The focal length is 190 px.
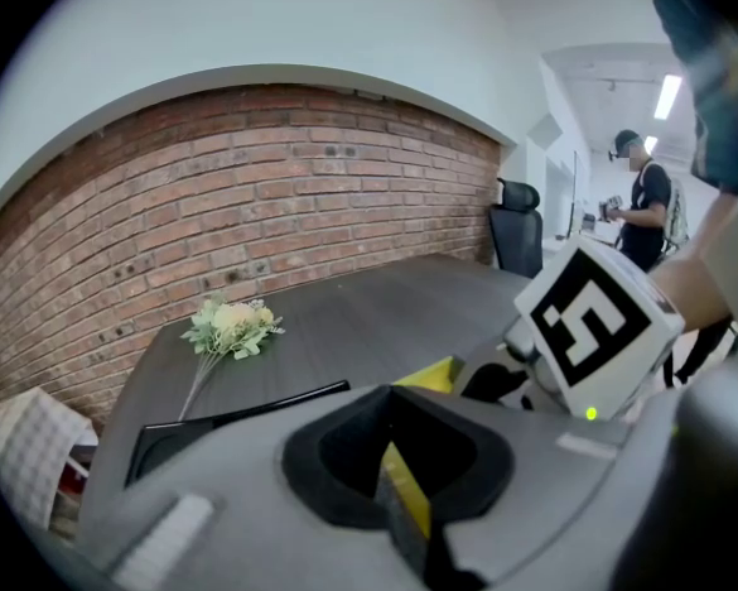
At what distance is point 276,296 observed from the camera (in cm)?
58.7

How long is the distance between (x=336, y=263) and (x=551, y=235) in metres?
2.58

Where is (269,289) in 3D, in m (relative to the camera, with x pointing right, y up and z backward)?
(-0.340, 0.019, -0.611)

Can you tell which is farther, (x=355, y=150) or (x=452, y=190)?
(x=452, y=190)

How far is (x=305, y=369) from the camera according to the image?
304mm

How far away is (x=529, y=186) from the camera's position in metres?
0.77

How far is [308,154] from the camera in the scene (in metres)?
0.52

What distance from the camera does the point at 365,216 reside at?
684mm

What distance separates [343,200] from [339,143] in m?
0.20

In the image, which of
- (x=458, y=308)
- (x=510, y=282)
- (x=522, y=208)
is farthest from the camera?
(x=522, y=208)

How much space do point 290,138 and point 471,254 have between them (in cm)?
109.3

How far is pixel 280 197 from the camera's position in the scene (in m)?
0.53

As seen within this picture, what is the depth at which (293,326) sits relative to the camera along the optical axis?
423 millimetres

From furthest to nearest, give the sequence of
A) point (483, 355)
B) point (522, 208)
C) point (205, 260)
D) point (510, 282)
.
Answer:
point (522, 208)
point (510, 282)
point (205, 260)
point (483, 355)

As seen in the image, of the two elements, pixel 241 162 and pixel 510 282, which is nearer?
pixel 241 162

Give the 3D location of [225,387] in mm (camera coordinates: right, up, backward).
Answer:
(-246, -156, -267)

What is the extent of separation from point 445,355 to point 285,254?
56.0 centimetres

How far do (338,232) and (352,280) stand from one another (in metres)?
0.18

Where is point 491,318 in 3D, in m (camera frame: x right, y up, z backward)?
(0.277, -0.054, -0.382)

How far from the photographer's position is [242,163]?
0.44m

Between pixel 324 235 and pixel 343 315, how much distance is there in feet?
1.09

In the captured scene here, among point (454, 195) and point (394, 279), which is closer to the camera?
point (394, 279)

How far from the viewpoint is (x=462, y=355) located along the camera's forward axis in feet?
0.98
